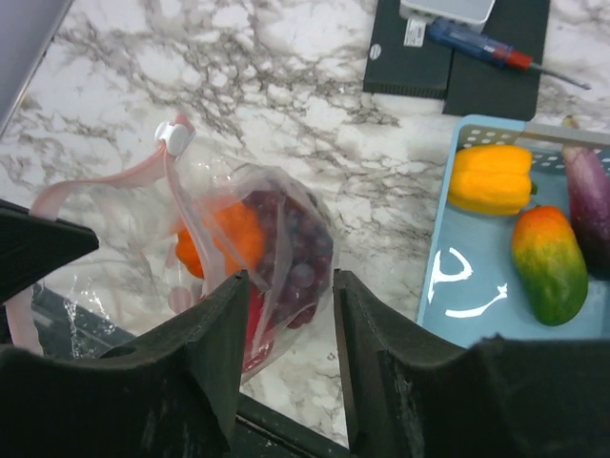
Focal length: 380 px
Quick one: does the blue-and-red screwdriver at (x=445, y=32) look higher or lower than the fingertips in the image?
higher

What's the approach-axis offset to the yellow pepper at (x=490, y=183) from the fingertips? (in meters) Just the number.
0.197

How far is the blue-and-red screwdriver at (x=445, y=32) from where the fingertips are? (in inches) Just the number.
16.7

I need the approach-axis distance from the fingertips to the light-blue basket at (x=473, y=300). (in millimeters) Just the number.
130

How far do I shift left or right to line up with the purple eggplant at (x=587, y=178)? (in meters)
right: 0.280

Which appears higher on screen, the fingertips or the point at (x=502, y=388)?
the fingertips

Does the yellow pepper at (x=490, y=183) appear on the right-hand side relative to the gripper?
yes

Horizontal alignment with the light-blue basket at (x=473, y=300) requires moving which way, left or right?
right

